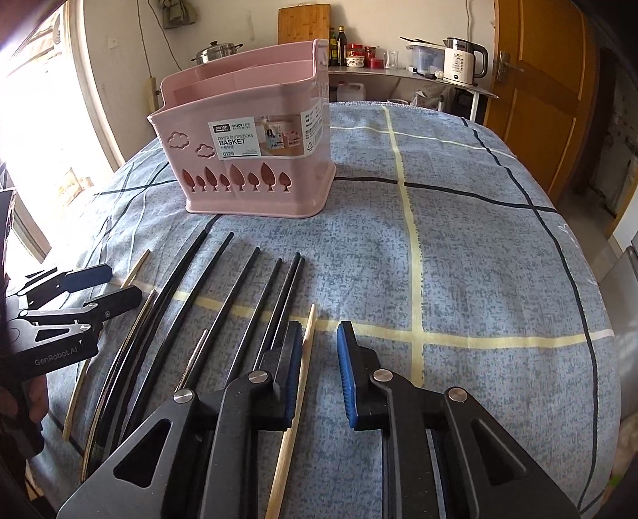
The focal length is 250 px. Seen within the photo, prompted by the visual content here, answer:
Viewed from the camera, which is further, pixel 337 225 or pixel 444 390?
pixel 337 225

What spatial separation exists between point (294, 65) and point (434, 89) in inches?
52.81

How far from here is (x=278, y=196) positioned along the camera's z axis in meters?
0.192

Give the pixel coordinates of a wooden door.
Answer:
(538, 80)

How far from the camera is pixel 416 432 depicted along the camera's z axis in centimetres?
5.1

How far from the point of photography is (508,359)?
0.107 metres

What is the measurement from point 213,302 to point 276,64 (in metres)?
0.183

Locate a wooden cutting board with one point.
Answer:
[304,26]

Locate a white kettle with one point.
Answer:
(463, 60)

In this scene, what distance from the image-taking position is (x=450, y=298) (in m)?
0.137

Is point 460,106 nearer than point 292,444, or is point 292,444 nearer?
point 292,444

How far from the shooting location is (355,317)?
13.7 centimetres

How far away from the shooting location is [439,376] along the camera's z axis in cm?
11.0

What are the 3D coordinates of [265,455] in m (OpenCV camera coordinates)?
(-0.025, 0.092, 0.093)

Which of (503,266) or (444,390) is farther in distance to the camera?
(503,266)

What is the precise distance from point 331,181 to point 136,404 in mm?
244

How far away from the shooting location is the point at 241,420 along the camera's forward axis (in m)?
0.058

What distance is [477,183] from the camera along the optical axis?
0.218 meters

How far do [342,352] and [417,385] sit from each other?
48 millimetres

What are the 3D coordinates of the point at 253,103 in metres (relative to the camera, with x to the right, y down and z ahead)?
(-0.041, -0.106, 0.129)
